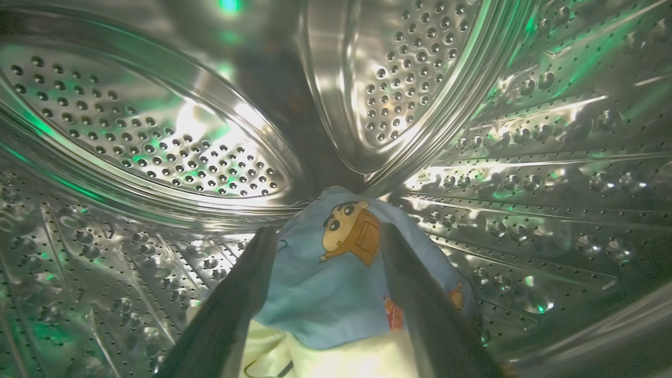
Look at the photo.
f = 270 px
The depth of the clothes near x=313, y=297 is 14.9 cm.
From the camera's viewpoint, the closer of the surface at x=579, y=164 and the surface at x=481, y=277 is the surface at x=579, y=164.
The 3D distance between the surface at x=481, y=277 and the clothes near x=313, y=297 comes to 13.8 cm.
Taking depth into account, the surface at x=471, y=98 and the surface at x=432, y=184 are 9.1 cm apart.
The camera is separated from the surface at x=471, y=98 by 25.1 cm.
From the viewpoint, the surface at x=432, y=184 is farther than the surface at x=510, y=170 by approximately 6.2 cm.
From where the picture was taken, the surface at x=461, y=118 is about 26.0 cm away.
